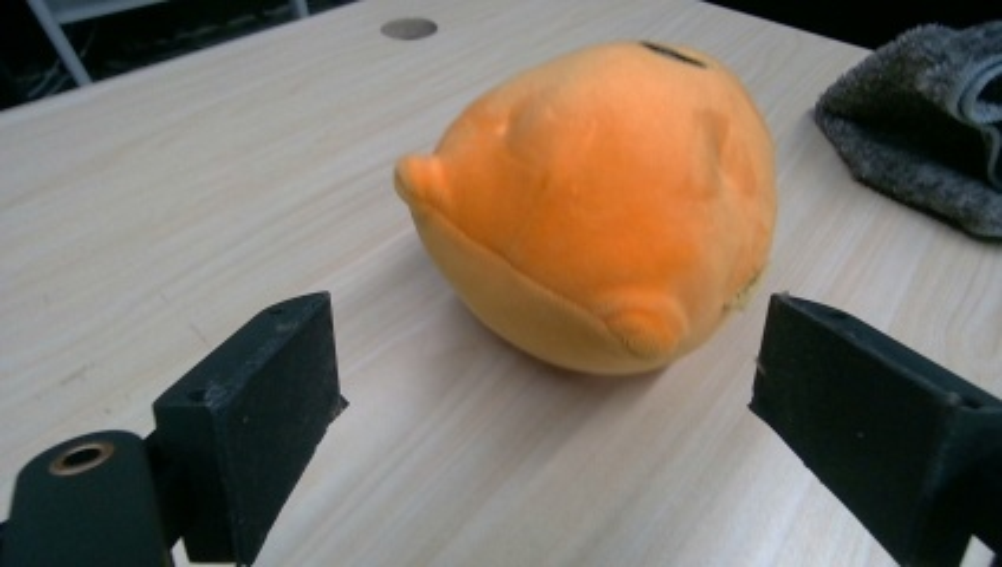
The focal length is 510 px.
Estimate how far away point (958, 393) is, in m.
0.063
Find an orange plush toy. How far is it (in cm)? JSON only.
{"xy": [589, 194], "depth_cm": 14.7}
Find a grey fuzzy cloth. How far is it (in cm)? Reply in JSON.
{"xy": [908, 112], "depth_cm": 31.0}
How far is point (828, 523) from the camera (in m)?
0.175
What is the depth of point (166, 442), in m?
0.062
